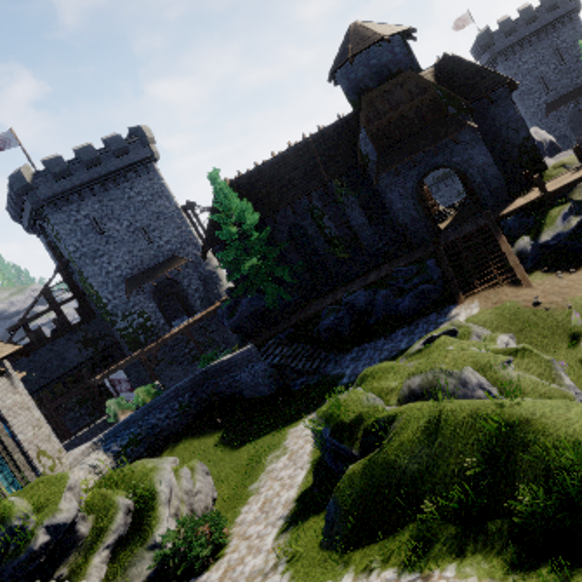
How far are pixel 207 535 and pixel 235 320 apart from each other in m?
18.1

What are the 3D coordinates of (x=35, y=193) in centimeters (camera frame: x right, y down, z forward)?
(-1985, -813, 4703)

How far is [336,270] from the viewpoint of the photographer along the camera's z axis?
117ft

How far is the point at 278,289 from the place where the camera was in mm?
33341

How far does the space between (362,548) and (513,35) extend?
60.3 meters

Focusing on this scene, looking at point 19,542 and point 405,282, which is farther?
point 405,282

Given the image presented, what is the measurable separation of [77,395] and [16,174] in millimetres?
18146

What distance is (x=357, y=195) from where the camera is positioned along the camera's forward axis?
33.8 m

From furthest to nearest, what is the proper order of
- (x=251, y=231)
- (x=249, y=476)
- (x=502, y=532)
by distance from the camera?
1. (x=251, y=231)
2. (x=249, y=476)
3. (x=502, y=532)

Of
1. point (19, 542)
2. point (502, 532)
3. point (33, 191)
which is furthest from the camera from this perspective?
point (33, 191)

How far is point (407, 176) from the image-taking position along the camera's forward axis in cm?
3007

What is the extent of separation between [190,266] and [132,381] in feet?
35.0

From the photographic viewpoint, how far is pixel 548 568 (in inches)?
321

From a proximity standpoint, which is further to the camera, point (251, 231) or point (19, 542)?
point (251, 231)

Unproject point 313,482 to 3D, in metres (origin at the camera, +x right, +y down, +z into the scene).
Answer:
(0.75, 5.12, 16.10)

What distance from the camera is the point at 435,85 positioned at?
92.8 feet

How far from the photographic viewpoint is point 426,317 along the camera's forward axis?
85.0 feet

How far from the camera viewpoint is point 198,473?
65.6 feet

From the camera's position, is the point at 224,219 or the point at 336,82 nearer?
the point at 224,219

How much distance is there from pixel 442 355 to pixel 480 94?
18.8 meters

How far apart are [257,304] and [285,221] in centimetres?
585

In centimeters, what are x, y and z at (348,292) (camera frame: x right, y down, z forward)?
(312, -6, 2905)

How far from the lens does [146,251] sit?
50683 millimetres
